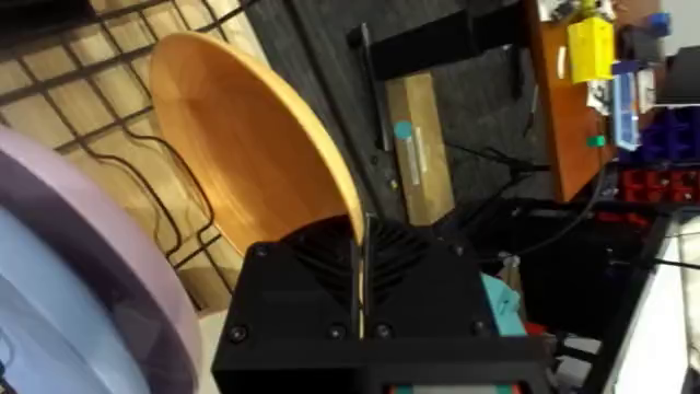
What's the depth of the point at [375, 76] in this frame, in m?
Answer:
1.599 metres.
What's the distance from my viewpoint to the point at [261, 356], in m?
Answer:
0.115 metres.
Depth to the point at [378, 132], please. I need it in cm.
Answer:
169.9 centimetres.
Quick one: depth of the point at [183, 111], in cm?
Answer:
22.6 centimetres.
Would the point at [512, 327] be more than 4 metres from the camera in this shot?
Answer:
Nope.
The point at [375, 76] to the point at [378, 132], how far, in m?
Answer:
0.236 metres.
